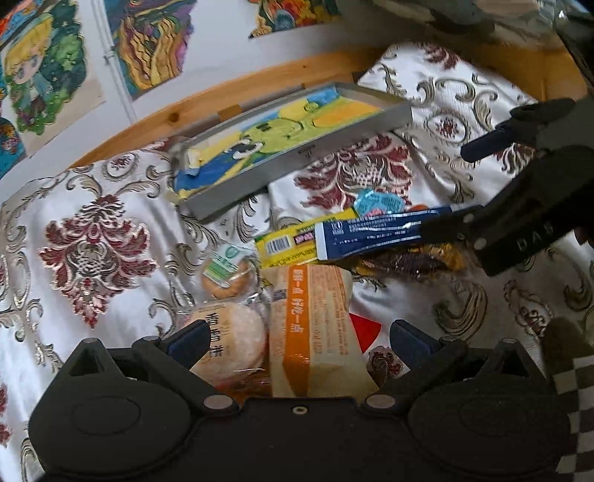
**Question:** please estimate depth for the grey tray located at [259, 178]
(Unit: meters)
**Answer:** 0.333

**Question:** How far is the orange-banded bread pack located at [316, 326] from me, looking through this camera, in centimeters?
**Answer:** 15.4

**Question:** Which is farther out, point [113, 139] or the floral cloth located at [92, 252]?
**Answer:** point [113, 139]

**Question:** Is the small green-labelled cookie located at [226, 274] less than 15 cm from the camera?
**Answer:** no

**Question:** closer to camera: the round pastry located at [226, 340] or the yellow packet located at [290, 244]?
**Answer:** round pastry

